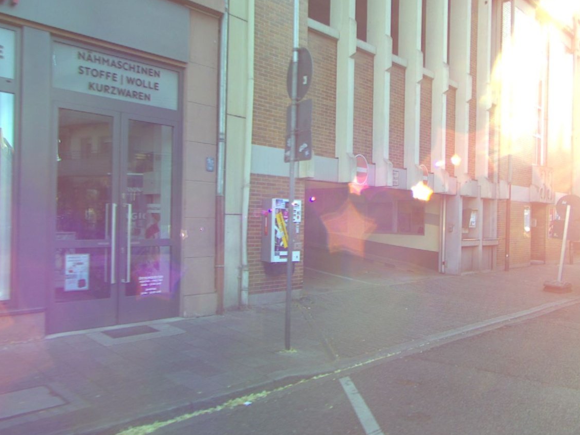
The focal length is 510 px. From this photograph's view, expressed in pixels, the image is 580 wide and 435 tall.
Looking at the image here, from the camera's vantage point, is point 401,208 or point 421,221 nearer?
point 401,208

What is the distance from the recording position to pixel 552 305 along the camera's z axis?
1043cm

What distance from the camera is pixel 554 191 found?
18.7 meters

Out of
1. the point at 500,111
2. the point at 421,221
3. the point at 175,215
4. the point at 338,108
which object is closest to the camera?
the point at 175,215

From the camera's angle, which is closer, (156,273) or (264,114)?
(156,273)

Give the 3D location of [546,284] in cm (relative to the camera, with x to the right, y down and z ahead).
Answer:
(620, 158, 1345)

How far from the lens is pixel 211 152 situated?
7557mm

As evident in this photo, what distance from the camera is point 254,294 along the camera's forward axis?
8370 mm

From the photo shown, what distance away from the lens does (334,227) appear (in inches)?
676

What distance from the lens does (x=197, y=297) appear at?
7.33m

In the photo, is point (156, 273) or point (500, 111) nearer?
point (156, 273)

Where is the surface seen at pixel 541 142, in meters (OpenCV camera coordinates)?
(8.63, -2.52, 19.04)

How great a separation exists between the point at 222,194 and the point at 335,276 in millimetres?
4784

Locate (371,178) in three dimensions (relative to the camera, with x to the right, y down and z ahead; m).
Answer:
(1.69, -0.78, 11.09)

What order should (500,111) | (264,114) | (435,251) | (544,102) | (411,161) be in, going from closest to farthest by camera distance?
(264,114)
(411,161)
(435,251)
(500,111)
(544,102)

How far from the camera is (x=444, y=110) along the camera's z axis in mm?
13090

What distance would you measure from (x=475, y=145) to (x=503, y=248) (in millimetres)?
3239

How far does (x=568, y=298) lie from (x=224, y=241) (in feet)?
25.4

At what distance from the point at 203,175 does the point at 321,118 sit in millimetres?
3315

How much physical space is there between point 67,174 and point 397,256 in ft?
31.4

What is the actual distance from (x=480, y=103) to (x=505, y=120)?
4.85 feet

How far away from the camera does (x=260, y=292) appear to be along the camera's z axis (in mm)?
8471

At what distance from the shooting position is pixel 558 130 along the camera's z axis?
19.7m
